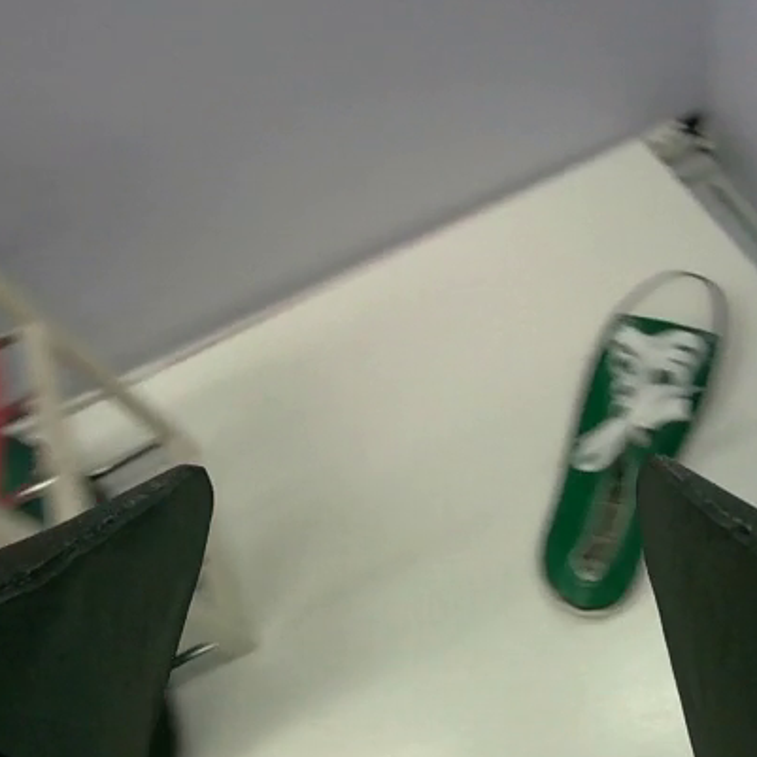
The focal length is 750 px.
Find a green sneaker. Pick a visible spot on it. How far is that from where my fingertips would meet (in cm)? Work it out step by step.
Where the fingertips would meet: at (420, 479), depth ~ 14.9 cm
Green sneaker: at (623, 444), depth ~ 44.6 cm
Ahead = object depth - fingertip depth = 44.6 - 14.9 = 29.7 cm
Right of the fingertips ~ 11.1 cm
Down from the fingertips ~ 1.7 cm
Straight-line distance = sqrt(ahead**2 + right**2 + down**2) = sqrt(29.7**2 + 11.1**2 + 1.7**2) = 31.8 cm
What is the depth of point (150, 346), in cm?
65.7
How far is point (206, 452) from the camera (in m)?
0.60
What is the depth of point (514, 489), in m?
0.53
